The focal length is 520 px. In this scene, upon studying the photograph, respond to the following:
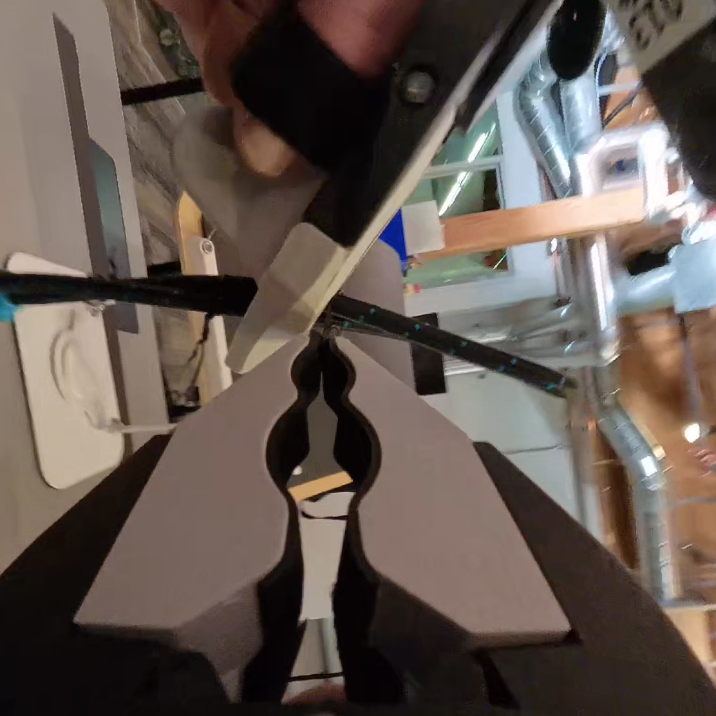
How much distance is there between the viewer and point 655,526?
3.278m

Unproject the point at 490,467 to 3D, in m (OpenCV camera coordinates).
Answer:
(0.022, 0.019, 0.090)

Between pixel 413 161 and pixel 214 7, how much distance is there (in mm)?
70

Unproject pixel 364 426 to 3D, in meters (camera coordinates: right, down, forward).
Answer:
(0.001, 0.014, 0.099)

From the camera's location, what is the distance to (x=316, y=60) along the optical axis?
0.378 ft

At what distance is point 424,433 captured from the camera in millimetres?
97

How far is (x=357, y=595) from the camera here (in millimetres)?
73

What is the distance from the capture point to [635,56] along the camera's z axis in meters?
0.161

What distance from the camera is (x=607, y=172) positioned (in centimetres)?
359.1

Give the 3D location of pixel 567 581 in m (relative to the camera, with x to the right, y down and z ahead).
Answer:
(0.028, 0.031, 0.070)

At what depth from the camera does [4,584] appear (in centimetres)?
6.3

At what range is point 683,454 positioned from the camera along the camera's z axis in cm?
421.2

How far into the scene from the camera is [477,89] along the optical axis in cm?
14.0
